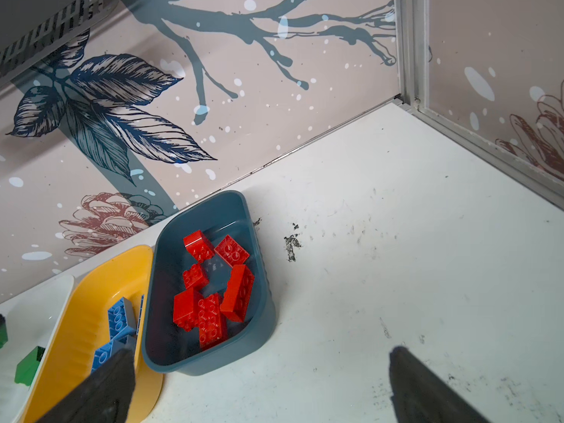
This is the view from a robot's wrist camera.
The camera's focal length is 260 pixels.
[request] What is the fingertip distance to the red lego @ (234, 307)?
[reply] 23.7 centimetres.
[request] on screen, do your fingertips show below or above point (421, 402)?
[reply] The fingertips appear above point (421, 402) in the image.
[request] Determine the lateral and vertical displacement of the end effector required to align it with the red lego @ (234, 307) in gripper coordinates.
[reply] The gripper should go 3.2 centimetres left and 15.6 centimetres down.
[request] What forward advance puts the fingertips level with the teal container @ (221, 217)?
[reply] It's 34.4 centimetres.
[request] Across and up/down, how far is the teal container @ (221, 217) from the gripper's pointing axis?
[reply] You'd move 6.8 centimetres left and 12.5 centimetres down.
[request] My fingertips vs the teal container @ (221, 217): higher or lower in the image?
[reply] The fingertips are lower in the image.
